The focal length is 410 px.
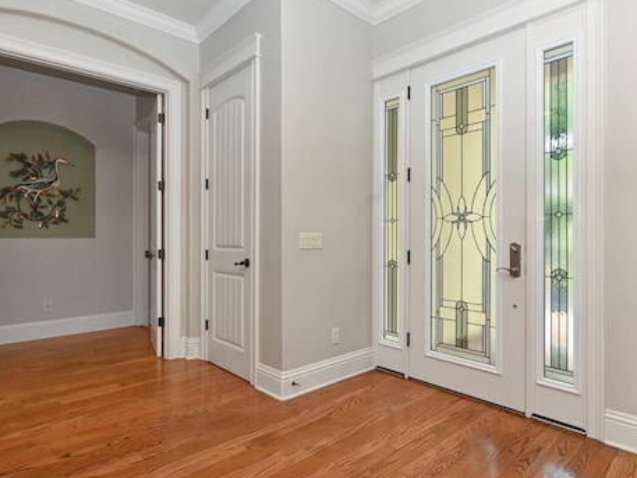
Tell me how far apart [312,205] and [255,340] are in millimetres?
1100

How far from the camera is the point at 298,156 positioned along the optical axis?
9.71ft

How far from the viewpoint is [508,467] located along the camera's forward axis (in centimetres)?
190

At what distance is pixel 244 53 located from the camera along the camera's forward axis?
326 cm

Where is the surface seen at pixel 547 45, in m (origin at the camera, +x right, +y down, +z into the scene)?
(1.36, -1.15, 2.27)

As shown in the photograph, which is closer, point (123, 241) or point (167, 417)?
point (167, 417)

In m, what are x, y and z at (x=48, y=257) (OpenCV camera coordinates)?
(-3.05, 0.20, 5.09)

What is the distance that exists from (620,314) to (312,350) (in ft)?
6.53

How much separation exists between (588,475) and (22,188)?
571 cm

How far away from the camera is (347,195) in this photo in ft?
10.6

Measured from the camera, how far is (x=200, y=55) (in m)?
3.98

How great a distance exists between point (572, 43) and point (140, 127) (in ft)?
16.3

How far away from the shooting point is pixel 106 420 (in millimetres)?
2716

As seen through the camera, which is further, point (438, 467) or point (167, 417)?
point (167, 417)

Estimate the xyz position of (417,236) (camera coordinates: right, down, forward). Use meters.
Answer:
(0.77, -0.02, 3.05)

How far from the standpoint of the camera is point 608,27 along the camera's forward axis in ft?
6.58

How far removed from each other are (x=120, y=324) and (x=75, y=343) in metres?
0.80

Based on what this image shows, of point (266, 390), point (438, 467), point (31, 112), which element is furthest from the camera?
point (31, 112)

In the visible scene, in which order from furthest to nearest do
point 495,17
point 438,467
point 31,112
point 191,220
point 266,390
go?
point 31,112
point 191,220
point 266,390
point 495,17
point 438,467

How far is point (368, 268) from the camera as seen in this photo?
3393 millimetres

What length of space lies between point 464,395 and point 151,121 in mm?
4148

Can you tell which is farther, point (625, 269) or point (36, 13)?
point (36, 13)

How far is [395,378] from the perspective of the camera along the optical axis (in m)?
3.17
